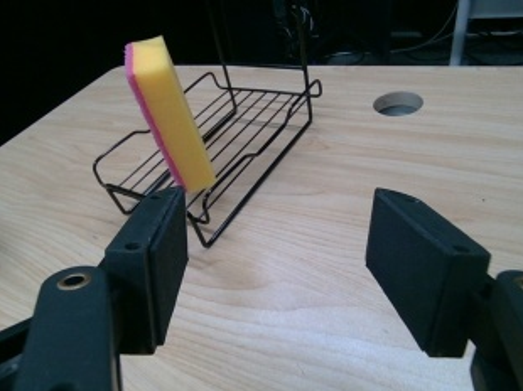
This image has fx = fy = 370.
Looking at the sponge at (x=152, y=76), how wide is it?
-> 2.9 centimeters
